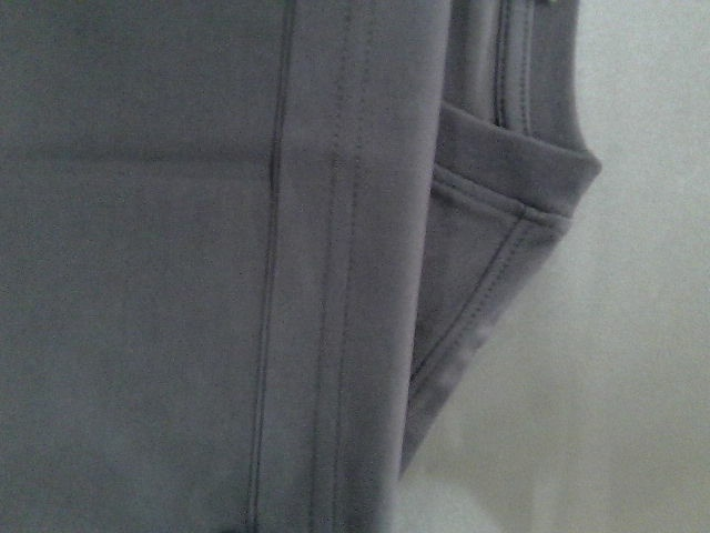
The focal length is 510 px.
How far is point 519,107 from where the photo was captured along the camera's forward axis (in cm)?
14.6

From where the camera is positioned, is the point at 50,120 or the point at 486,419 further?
the point at 486,419

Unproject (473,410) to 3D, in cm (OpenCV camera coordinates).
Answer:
(3.4, 4.3, 15.0)

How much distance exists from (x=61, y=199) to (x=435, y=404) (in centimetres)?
11.4

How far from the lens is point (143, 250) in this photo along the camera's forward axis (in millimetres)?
133

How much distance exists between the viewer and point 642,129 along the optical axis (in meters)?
0.154

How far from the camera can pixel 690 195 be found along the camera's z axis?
6.19 inches

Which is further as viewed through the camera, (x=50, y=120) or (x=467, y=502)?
(x=467, y=502)

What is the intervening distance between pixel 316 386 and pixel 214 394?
0.027 m

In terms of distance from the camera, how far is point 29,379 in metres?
0.131

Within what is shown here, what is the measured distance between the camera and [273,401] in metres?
0.138

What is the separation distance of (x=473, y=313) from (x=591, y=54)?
0.083 metres

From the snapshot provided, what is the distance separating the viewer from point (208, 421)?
0.137 m

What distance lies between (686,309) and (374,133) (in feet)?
0.366

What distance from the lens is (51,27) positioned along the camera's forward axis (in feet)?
0.420

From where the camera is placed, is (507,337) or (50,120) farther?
(507,337)

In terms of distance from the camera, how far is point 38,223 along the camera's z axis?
130mm

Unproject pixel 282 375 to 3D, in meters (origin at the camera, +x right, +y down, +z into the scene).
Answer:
(-0.020, 0.030, 0.138)

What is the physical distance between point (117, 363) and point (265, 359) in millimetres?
38

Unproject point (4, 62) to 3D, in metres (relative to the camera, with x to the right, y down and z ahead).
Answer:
(-0.087, -0.050, 0.127)

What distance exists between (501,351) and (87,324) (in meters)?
0.114
